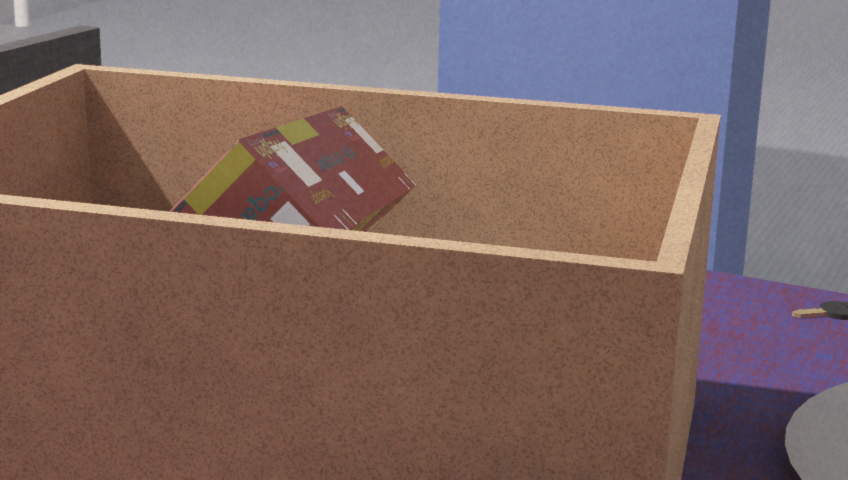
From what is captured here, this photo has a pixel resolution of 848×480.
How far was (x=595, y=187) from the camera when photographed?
0.789 m

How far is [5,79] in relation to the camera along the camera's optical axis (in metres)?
1.134

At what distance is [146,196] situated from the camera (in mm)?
859

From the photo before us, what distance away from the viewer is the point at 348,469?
0.593 meters

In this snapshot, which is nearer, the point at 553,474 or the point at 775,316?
the point at 553,474

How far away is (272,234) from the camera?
56.8cm

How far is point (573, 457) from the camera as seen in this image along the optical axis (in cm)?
56.6

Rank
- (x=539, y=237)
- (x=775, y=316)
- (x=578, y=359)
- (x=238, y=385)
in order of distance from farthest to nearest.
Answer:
(x=775, y=316), (x=539, y=237), (x=238, y=385), (x=578, y=359)

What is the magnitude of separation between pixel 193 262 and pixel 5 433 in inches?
5.06

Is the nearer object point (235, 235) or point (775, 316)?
point (235, 235)

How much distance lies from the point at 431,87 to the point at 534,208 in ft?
11.946

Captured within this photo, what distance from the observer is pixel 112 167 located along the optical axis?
0.859 metres

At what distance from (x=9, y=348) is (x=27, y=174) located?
0.650 ft

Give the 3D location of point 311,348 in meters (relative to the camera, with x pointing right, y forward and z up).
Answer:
(-0.046, 0.580, -0.044)

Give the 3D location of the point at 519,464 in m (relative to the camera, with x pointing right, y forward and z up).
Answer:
(0.038, 0.573, -0.090)

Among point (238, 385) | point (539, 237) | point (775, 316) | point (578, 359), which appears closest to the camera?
point (578, 359)

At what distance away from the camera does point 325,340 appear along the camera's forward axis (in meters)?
0.577

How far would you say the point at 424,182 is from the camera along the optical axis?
0.813 metres

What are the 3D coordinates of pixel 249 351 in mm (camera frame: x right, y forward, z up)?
(-72, 587, -46)

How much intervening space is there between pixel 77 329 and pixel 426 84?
3.886 m

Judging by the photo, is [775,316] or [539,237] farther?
[775,316]

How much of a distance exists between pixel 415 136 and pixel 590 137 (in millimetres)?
99

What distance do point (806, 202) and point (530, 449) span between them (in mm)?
2916
